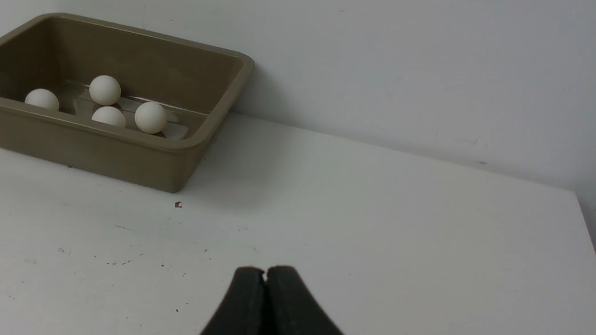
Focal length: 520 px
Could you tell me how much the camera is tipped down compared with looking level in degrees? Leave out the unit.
37
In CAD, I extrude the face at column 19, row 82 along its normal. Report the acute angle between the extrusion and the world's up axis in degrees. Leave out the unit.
82
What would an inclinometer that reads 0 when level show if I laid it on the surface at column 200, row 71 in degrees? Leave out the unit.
86
